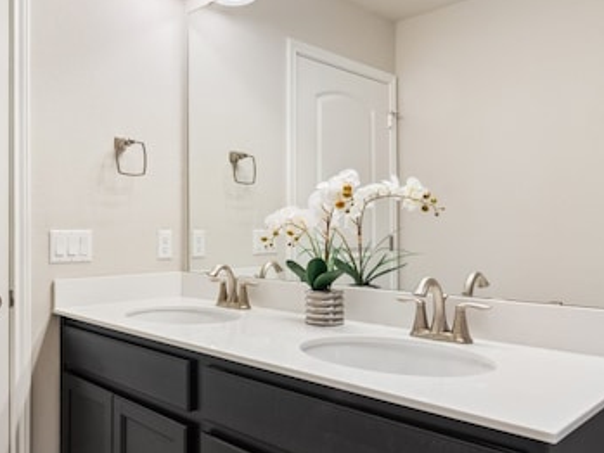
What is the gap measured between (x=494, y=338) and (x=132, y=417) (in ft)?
3.20

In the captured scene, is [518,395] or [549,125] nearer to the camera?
[518,395]

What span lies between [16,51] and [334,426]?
152 centimetres

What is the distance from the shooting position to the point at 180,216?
2219 millimetres

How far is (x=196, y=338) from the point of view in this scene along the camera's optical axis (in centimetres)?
137

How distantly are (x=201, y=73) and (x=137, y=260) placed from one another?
0.80m

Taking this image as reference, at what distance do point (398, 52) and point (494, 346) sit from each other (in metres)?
0.87

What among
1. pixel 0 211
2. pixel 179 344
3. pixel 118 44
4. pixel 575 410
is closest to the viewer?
pixel 575 410

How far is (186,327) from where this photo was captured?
5.09ft

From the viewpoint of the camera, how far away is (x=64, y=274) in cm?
182

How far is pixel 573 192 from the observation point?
4.52 ft

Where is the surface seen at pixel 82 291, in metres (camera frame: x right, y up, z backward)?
(-0.78, -0.23, -1.85)

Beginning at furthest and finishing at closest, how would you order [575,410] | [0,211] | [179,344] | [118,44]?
[118,44]
[0,211]
[179,344]
[575,410]

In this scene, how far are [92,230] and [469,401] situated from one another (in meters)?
1.43

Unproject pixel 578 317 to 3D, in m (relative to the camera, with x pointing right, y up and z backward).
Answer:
(0.60, -0.20, -1.31)

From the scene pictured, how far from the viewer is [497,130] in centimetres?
151

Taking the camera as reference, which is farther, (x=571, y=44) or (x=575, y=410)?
(x=571, y=44)

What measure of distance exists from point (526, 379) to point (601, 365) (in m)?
0.23

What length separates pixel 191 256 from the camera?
7.17ft

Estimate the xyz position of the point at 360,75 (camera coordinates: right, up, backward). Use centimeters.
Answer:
(17, 47, -177)

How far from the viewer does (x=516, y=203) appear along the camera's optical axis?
147cm

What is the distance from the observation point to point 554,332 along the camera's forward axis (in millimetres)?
1344
